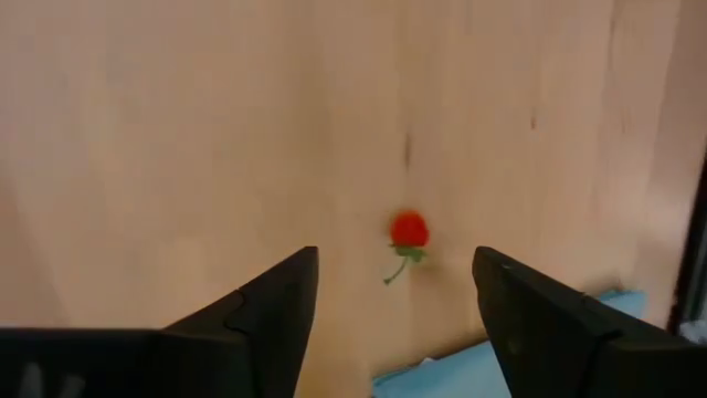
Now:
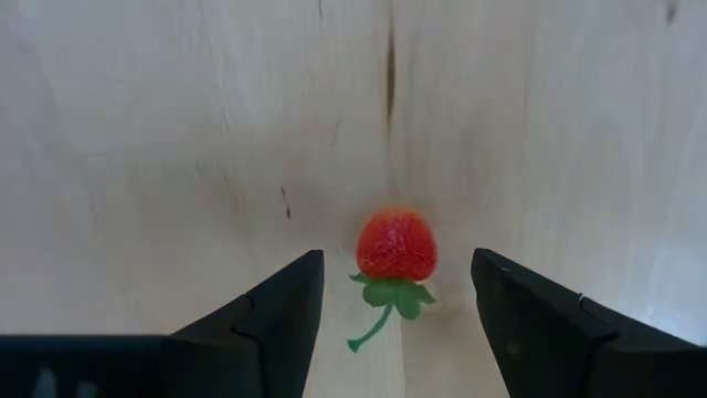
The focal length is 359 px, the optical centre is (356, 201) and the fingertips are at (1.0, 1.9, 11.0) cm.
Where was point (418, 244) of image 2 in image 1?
[420, 229]
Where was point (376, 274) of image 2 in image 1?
[400, 240]
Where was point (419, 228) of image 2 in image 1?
[421, 221]
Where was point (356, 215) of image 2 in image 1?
[387, 211]
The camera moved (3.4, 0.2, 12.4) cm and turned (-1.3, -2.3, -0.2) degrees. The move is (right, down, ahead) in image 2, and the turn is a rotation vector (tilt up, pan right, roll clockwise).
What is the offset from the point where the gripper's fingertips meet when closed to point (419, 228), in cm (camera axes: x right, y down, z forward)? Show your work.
Same point in image 1: (421, 221)
Lens distortion: small, but the parallax is too slight for a reliable depth
Depth ≈ 12.4 cm
Right of the camera = (x - centre x) × depth / focal length = (419 - 356) × 12.4 / 359 = 2.2 cm
Down from the camera = (y - centre y) × depth / focal length = (228 - 201) × 12.4 / 359 = 0.9 cm
From the fingertips = (right, down, depth) - fingertips = (2.2, 0.9, 12.4) - (1.0, 1.9, 11.0) = (1.2, -1.0, 1.4) cm
Between the fingers? no
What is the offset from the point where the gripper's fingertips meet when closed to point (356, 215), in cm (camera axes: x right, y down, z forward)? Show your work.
Same point in image 1: (387, 211)
Lens distortion: small
Without the rotation = (387, 211) rotated by (1.3, 2.3, 0.2) degrees = (402, 203)
Shift in x = 402 - 356 = 46 px
Pixels from centre = 402 - 356 = 46 px
Depth = (focal length × move right - pixels from centre × move ahead) / shift = (359 × 3.4 - 46 × 12.4) / 46 = (1220.6 - 570.4) / 46 = 650.2 / 46 = 14.1 cm
Right of the camera = (x - centre x) × depth / focal length = (356 - 356) × 14.1 / 359 = 0.0 cm
Down from the camera = (y - centre y) × depth / focal length = (215 - 201) × 14.1 / 359 = 0.5 cm
From the fingertips = (right, down, depth) - fingertips = (0.0, 0.5, 14.1) - (1.0, 1.9, 11.0) = (-1.0, -1.4, 3.1) cm
Between the fingers? no
